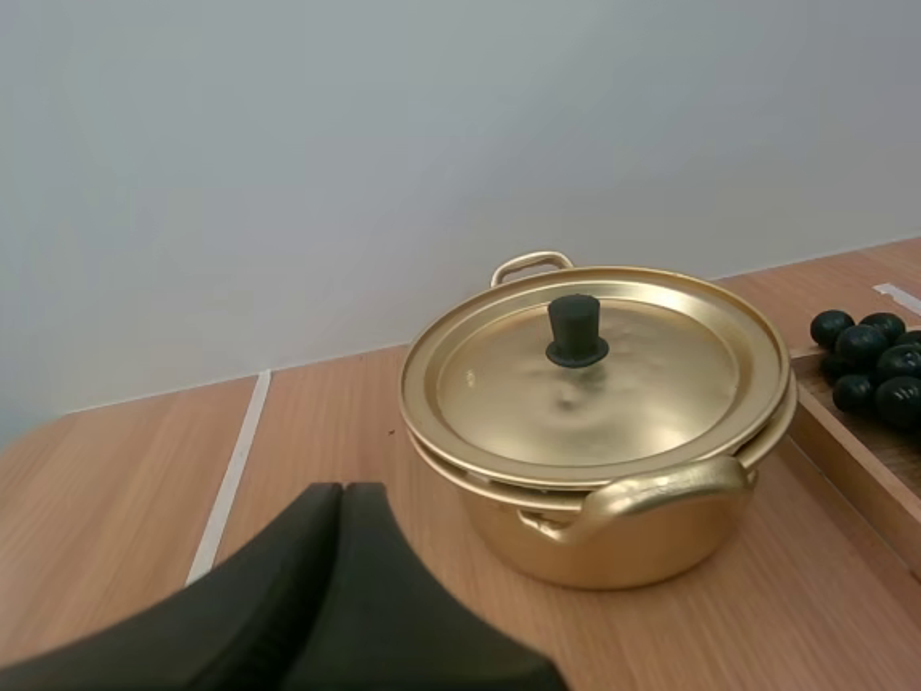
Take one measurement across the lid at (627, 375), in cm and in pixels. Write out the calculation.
Physical size ≈ 16.4 cm
Edges: (402, 385), (789, 369)
Size in pixels = √((789 − 402)² + (385 − 369)²) = 387 px
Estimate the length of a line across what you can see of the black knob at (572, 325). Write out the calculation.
Physical size ≈ 3.2 cm
Edges: (568, 295), (579, 366)
Size in pixels = √((579 − 568)² + (366 − 295)²) = 72 px
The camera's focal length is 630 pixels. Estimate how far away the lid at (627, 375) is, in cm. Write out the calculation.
Depth = focal length × physical size / size in pixels = 630 × 16.4 / 387 = 26.7 cm
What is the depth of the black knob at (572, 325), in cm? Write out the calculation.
Depth = focal length × physical size / size in pixels = 630 × 3.2 / 72 = 28.0 cm
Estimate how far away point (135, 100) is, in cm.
40.4
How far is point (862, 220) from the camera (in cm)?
46.5
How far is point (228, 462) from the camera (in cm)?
41.4
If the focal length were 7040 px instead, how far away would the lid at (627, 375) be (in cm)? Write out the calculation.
Depth = focal length × physical size / size in pixels = 7040 × 16.4 / 387 = 298.3 cm
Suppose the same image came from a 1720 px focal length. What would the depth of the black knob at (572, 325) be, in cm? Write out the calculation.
Depth = focal length × physical size / size in pixels = 1720 × 3.2 / 72 = 76.4 cm
